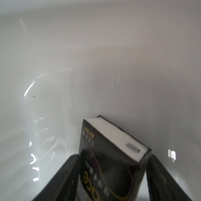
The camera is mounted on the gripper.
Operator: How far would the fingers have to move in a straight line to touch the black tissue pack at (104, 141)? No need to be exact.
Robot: Distance is 1 in.
